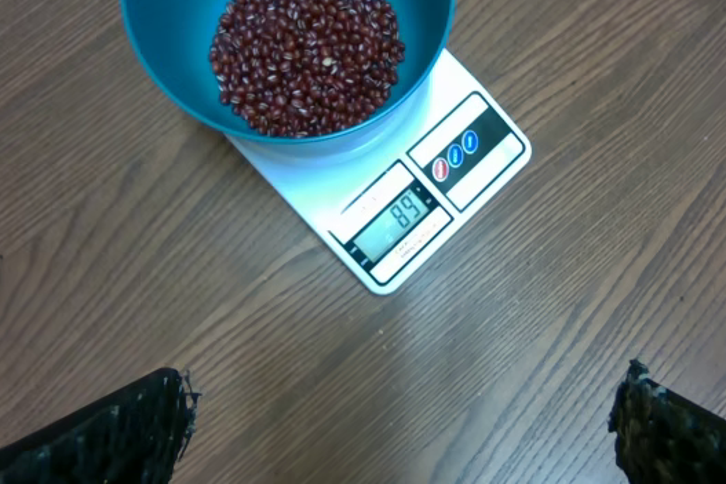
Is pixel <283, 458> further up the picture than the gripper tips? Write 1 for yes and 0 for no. 0
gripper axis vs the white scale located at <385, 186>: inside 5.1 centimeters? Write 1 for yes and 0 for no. 1
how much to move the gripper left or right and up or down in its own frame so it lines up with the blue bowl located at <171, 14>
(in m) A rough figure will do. left by 0.13 meters, up by 0.07 meters
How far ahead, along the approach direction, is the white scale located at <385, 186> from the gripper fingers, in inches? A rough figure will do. around 8 inches
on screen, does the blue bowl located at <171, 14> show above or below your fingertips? above
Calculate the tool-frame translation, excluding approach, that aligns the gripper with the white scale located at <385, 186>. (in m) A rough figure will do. left by 0.01 meters, down by 0.03 meters
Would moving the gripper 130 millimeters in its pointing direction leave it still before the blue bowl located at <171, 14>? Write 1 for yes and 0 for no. 1
